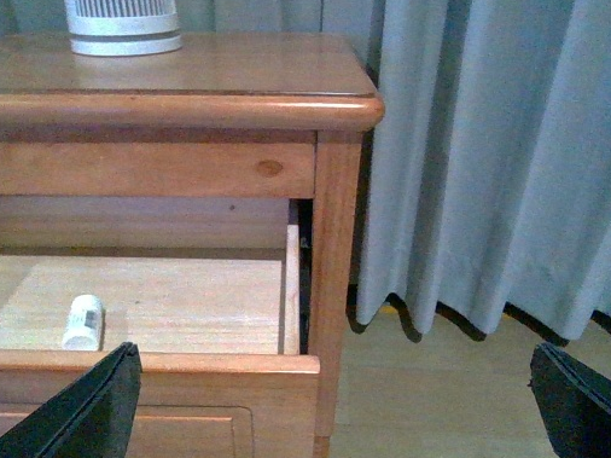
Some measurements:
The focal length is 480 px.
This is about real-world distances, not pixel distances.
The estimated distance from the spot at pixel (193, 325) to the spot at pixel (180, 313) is 0.02 metres.
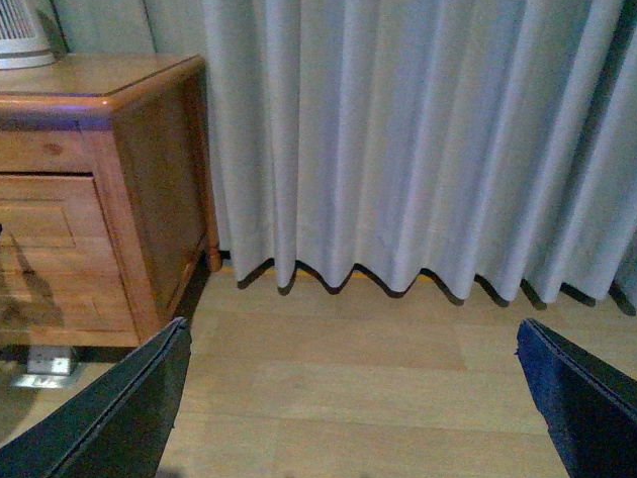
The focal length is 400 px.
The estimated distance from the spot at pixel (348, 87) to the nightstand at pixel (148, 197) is 0.38 metres.
